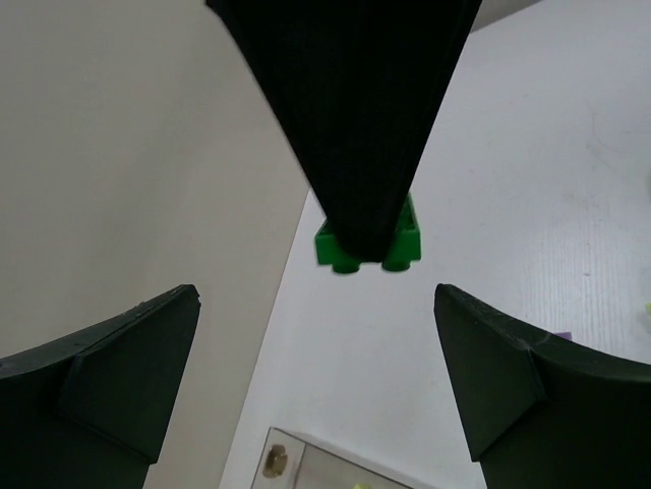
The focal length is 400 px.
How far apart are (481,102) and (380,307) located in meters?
0.329

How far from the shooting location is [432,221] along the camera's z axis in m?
0.534

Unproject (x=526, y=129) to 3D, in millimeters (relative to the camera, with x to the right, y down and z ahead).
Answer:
(251, -152, 501)

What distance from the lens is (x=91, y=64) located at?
1.574ft

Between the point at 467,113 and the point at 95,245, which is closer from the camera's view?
the point at 95,245

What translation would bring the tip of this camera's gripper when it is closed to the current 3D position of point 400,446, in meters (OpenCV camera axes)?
(0.083, 0.196, 0.277)

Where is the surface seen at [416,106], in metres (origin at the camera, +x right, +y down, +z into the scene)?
(0.022, -0.036, 0.099)

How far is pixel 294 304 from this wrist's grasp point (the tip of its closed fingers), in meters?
0.495

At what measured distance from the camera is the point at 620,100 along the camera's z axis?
17.20 inches

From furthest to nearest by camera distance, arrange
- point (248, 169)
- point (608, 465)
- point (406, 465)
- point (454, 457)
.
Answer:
point (248, 169) → point (406, 465) → point (454, 457) → point (608, 465)

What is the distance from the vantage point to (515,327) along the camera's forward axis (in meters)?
0.098

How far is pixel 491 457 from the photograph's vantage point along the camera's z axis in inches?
3.90

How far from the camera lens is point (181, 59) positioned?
572mm

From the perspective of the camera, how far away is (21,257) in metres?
0.416

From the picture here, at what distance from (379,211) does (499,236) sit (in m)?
0.397

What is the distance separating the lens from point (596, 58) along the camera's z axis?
1.577ft

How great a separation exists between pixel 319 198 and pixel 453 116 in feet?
1.815

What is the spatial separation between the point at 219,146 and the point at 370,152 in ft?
1.818

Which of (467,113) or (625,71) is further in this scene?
(467,113)

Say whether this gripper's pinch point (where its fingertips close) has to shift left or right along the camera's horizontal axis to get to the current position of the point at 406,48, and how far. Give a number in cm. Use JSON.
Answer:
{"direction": "right", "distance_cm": 2.4}

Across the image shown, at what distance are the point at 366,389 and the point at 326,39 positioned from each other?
0.450m

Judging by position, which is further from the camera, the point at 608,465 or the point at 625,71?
the point at 625,71

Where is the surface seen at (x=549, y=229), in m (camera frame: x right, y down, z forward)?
(0.238, -0.022, 0.425)

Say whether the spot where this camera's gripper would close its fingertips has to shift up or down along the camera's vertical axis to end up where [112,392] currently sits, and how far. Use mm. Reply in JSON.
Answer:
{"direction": "down", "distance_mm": 18}

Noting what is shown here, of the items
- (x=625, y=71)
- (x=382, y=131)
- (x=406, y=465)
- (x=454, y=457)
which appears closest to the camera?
(x=382, y=131)

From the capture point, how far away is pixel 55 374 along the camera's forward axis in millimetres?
75

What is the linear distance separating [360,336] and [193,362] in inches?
9.32
